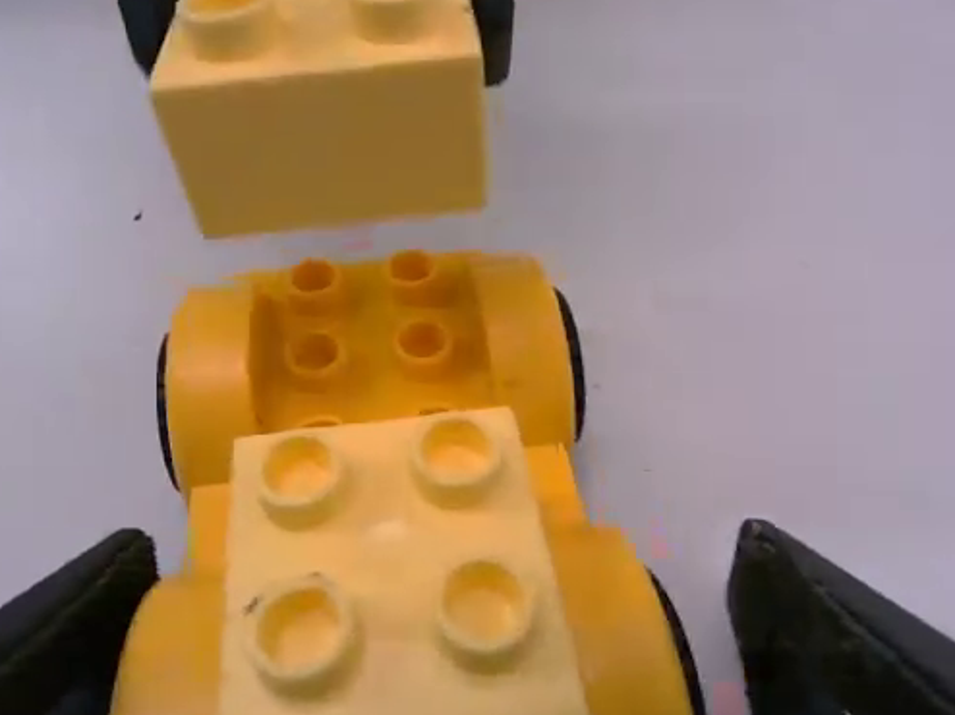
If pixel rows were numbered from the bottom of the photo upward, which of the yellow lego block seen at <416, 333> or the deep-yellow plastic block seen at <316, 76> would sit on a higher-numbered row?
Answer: the deep-yellow plastic block
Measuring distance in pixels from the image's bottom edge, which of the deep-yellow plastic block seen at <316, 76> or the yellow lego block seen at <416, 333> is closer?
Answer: the yellow lego block
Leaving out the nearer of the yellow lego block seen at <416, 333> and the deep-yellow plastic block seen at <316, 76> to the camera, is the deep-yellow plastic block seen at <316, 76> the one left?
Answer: no
